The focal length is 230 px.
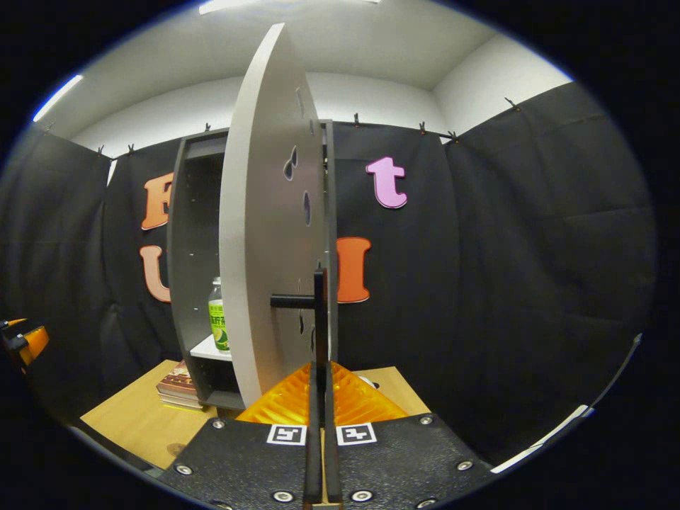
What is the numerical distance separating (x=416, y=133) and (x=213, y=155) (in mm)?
1228

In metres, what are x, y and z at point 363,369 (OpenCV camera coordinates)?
(0.129, 0.642, 0.991)

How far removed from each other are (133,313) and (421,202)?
1707mm

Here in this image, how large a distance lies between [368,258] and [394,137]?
827 mm

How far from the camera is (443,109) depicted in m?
1.553

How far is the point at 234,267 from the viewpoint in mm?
123

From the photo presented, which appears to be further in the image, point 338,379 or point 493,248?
point 493,248

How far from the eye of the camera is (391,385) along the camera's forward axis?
76.2 cm

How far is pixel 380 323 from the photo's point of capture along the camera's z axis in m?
1.020

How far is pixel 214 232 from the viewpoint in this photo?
0.635 meters

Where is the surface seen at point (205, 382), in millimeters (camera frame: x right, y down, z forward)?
(-378, 421, 465)

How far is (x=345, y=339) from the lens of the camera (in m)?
0.990

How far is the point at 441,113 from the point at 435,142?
2.935 feet

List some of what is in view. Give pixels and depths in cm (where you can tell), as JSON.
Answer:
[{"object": "bottle", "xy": [218, 316], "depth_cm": 44.7}, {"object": "white door", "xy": [263, 234]}]

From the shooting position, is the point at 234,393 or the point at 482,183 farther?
the point at 482,183

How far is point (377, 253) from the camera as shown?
1.040 metres

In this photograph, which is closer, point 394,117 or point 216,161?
point 216,161

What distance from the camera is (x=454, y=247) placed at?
3.701 feet
